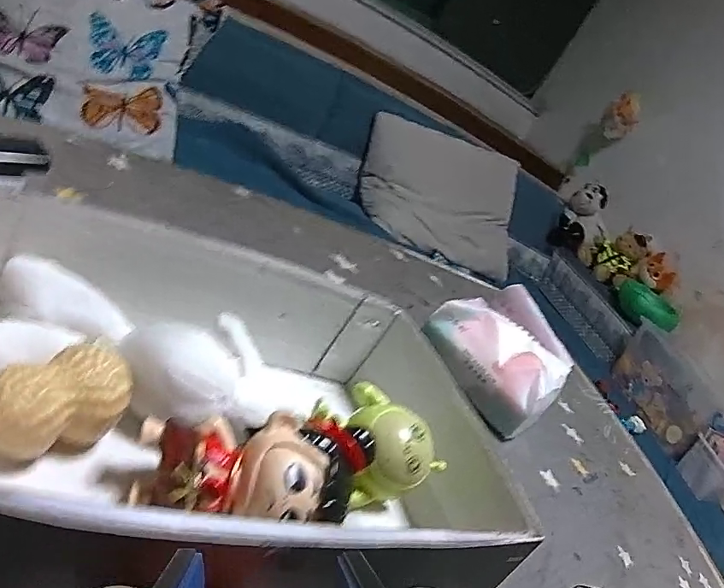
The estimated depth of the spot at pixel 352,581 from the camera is 122 mm.
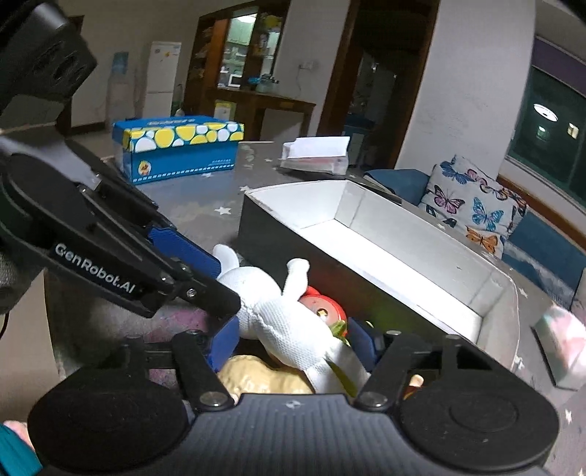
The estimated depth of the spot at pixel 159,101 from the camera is 3258 mm.
